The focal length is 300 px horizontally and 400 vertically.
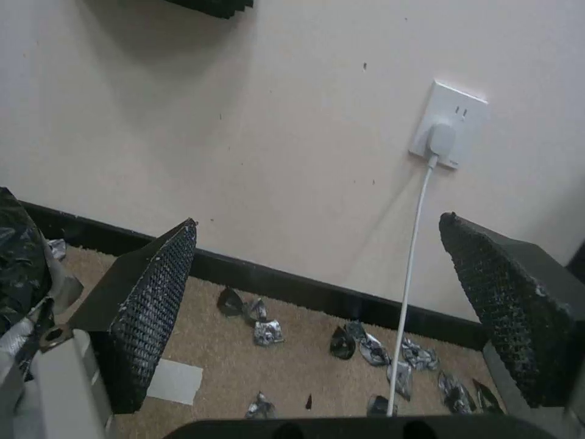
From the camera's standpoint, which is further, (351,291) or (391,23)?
(351,291)

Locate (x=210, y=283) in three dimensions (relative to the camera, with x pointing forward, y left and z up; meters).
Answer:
(0.632, 0.175, -0.099)

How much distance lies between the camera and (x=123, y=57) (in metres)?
0.463

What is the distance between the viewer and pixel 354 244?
597mm

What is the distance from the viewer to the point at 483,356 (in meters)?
0.672

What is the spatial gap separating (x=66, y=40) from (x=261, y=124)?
0.315 meters

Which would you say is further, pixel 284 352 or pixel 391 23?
pixel 284 352

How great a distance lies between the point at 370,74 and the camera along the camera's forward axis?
454 millimetres

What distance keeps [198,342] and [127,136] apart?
1.006 ft

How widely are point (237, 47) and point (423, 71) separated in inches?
11.14

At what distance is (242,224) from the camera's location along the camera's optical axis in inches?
23.27

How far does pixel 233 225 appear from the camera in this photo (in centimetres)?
59.4

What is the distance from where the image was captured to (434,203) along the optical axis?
0.540m

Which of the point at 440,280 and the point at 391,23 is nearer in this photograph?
the point at 391,23

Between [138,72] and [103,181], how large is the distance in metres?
0.190

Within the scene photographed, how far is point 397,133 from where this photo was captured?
49.2 cm

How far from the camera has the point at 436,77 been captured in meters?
0.445

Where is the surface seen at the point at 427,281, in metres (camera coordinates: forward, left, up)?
(0.625, -0.288, -0.094)

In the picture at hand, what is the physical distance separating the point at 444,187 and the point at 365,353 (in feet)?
0.957

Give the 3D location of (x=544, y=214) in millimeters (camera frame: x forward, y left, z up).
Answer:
(541, -469, 12)

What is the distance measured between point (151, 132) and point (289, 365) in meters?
0.405
